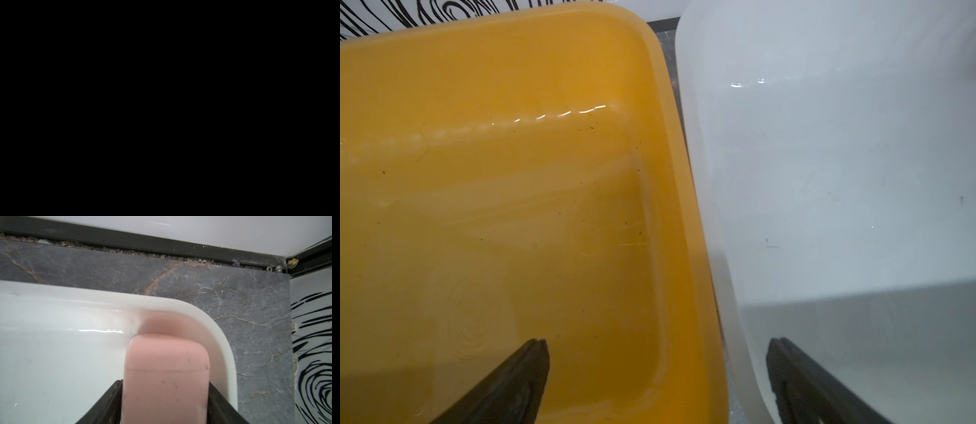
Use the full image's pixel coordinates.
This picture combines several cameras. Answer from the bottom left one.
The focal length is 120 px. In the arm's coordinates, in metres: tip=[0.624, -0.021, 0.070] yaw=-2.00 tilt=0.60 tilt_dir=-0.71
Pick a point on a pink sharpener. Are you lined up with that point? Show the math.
Pink sharpener: at (167, 374)
Spot straight below the gripper: (163, 386)
Error right in the picture ~ -0.004 m
Error up in the picture ~ 0.019 m
Picture right, in the arm's axes = (cos(yaw), sin(yaw)) = (cos(-2.00), sin(-2.00)) = (-0.416, -0.909)
Picture up, in the arm's axes = (-sin(yaw), cos(yaw)) = (0.909, -0.416)
Move = error right * picture right + error up * picture up = -0.004 * (-0.416, -0.909) + 0.019 * (0.909, -0.416) = (0.019, -0.004) m
Goal = tip + move = (0.624, -0.021) + (0.019, -0.004) = (0.643, -0.025) m
Length of the move = sqrt(0.019**2 + (-0.004)**2) = 0.019 m
Lined up (within 0.02 m)? 0.019 < 0.02, so yes
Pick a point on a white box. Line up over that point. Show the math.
White box: at (226, 360)
Spot straight below the gripper: (163, 386)
Error right in the picture ~ 0.040 m
Error up in the picture ~ 0.023 m
Picture right, in the arm's axes = (cos(yaw), sin(yaw)) = (cos(-2.00), sin(-2.00)) = (-0.416, -0.909)
Picture up, in the arm's axes = (-sin(yaw), cos(yaw)) = (0.909, -0.416)
Move = error right * picture right + error up * picture up = 0.040 * (-0.416, -0.909) + 0.023 * (0.909, -0.416) = (0.004, -0.046) m
Goal = tip + move = (0.624, -0.021) + (0.004, -0.046) = (0.628, -0.067) m
Length of the move = sqrt(0.004**2 + (-0.046)**2) = 0.046 m
Lined up to begin with (within 0.02 m)? 0.046 >= 0.02, so no
